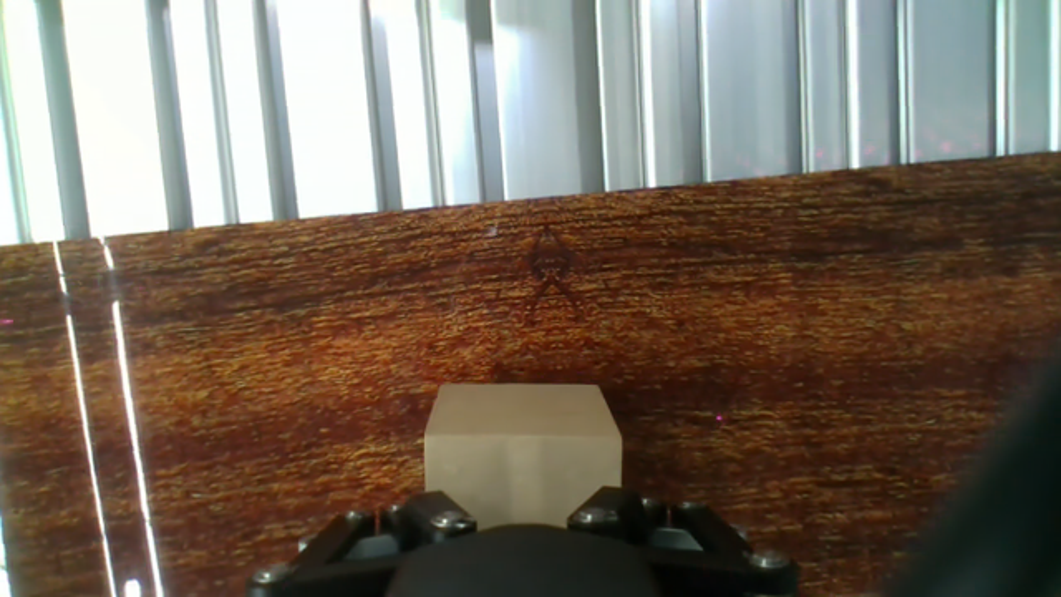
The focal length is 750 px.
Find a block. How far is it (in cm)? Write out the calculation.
Pixel: (523, 455)
Endpoints: (425, 456), (622, 456)
Span in the image = 622 − 425 = 197 px
Actual span ≈ 5.1 cm
Distance from the camera = focal length × actual span / span in the image = 750 × 5.1 / 197 = 19.4 cm
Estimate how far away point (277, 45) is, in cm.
28.6
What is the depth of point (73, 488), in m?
0.30
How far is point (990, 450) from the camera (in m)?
0.31
